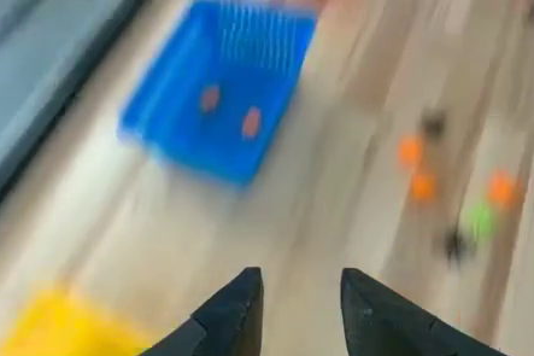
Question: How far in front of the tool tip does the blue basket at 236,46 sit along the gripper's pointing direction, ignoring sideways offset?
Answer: The blue basket at 236,46 is 30.8 cm ahead.

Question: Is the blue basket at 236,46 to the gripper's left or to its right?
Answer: The answer is left.

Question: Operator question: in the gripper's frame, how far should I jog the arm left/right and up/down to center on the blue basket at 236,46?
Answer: Shift 4.3 cm to the left and 8.4 cm up.

